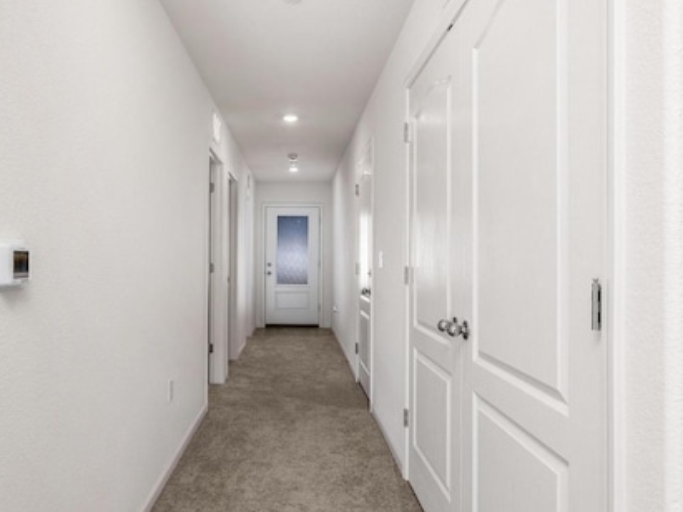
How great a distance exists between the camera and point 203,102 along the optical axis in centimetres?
343

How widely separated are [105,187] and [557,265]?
148 centimetres

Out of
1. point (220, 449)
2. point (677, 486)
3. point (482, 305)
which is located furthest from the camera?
point (220, 449)

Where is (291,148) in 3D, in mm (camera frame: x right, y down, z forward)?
(-644, -1333, 5712)

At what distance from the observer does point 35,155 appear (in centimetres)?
115

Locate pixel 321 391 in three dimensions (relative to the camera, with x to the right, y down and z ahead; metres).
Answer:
(-0.20, 1.25, 4.28)

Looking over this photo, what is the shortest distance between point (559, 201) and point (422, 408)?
145 cm

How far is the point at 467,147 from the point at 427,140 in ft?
1.78

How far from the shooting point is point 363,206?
14.6 feet

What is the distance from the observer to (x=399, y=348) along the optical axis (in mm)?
2808

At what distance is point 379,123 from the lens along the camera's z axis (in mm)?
3512

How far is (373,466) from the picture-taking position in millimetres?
2770

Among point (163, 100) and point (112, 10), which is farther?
point (163, 100)

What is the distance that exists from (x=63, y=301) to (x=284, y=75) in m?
2.62

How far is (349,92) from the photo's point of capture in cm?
381

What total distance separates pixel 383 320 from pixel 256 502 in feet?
5.04

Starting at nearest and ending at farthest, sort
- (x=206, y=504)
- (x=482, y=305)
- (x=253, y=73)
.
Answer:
(x=482, y=305) → (x=206, y=504) → (x=253, y=73)

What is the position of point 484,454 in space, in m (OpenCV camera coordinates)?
(0.45, 0.64, 1.57)

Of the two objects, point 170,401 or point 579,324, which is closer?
point 579,324

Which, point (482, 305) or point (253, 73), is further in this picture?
point (253, 73)

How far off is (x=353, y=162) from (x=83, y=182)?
155 inches

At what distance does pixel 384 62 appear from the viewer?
10.7 ft

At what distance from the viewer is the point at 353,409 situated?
3801 mm
